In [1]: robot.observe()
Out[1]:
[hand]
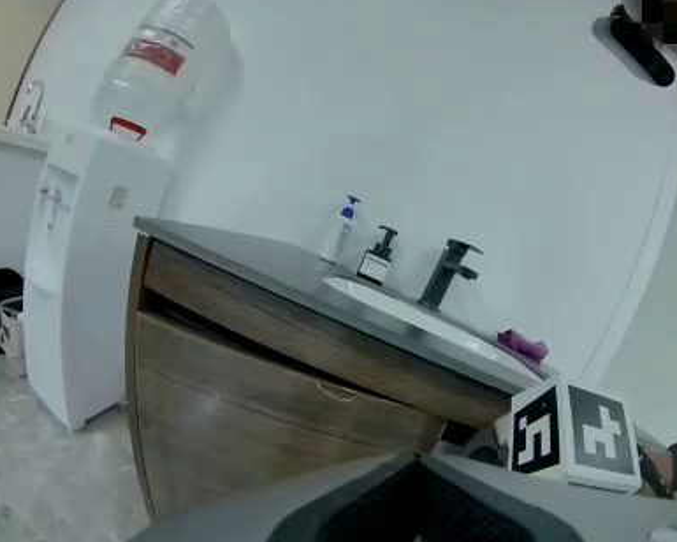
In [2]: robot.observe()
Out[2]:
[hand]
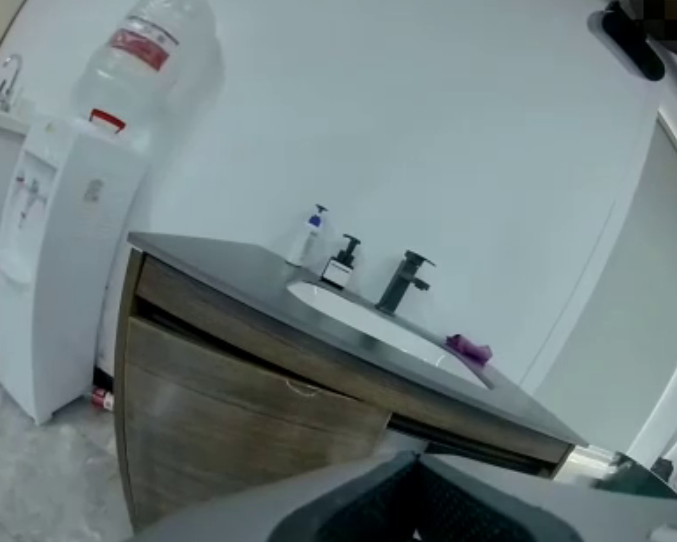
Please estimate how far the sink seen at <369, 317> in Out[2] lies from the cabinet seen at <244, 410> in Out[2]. 38.6 centimetres.
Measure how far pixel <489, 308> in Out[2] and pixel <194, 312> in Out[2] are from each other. 76.8 centimetres.
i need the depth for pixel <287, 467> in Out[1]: 25.9 centimetres.
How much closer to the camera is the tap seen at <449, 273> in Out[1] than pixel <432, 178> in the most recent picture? 14.3 centimetres.
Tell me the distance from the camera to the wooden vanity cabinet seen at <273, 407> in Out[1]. 25.5 centimetres.
